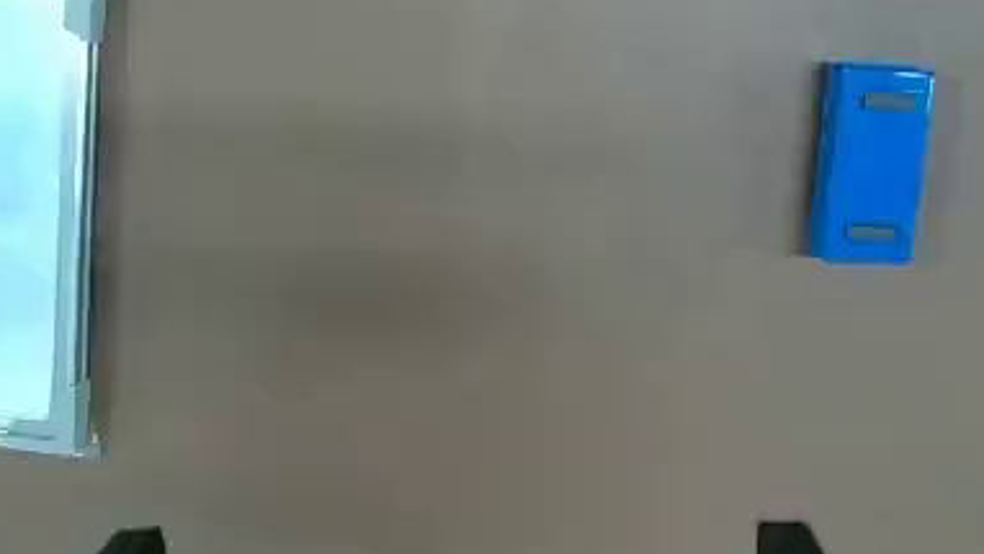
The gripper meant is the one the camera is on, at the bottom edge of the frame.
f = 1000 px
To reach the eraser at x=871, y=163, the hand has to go right.
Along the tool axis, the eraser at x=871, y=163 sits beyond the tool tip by 38.6 cm.
